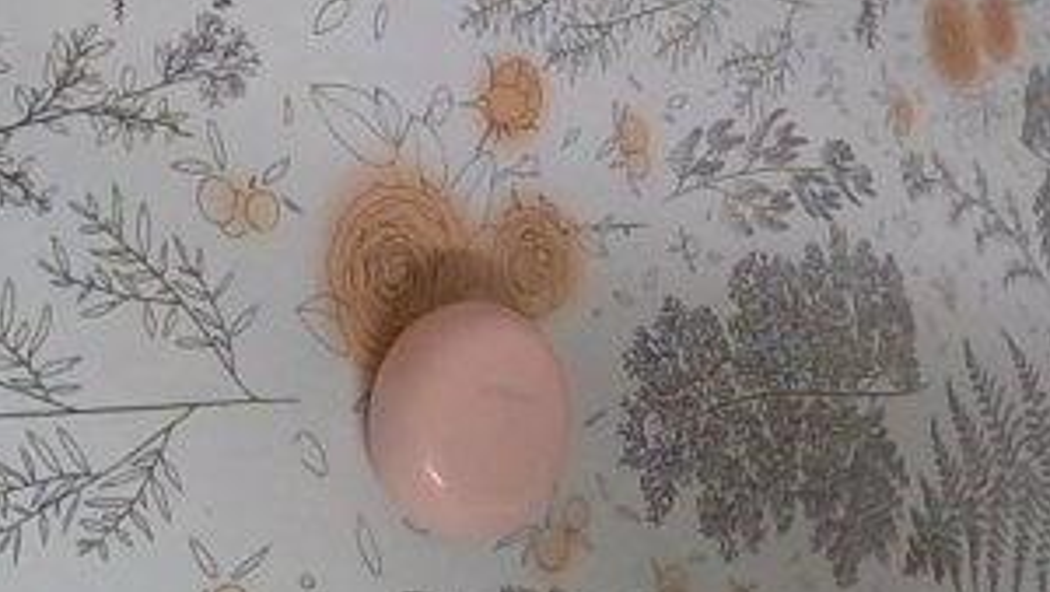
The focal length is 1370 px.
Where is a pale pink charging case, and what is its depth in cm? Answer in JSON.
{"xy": [470, 418], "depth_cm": 27.9}
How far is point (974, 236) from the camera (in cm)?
49.4
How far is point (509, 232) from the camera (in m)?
0.322
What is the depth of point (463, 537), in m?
0.283
